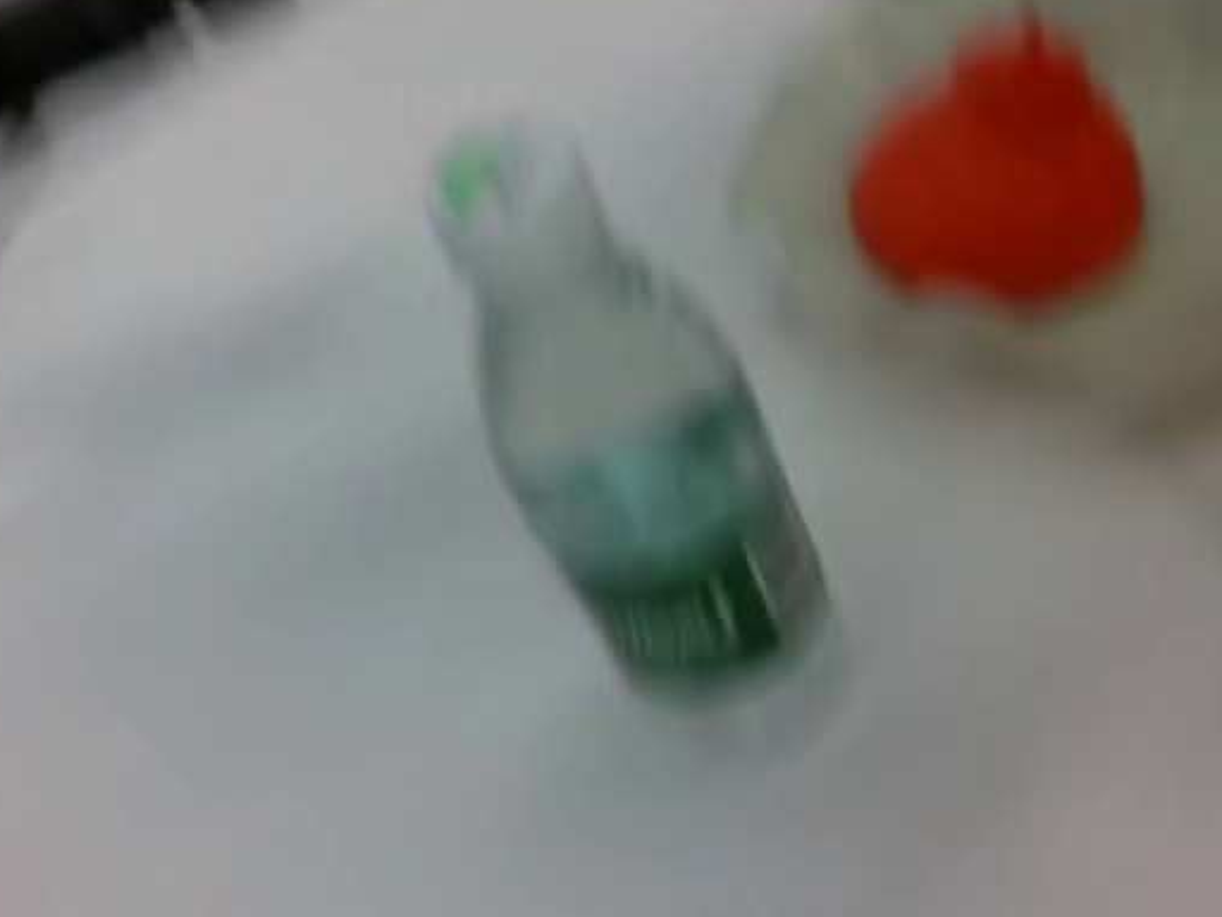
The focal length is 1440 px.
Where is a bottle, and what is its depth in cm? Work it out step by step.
Pixel: (636, 457)
Edges: (497, 458), (729, 352)
Size in pixels = sqrt((729 - 497)^2 + (458 - 352)^2) = 255 px
Physical size ≈ 5.5 cm
Depth = focal length * physical size / size in pixels = 1440 * 5.5 / 255 = 31.1 cm
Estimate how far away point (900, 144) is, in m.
0.429
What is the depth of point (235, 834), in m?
0.413
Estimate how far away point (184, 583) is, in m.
0.495
